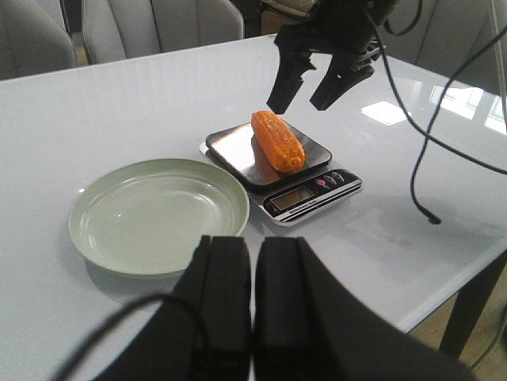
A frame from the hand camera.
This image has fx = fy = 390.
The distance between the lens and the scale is 19 inches.
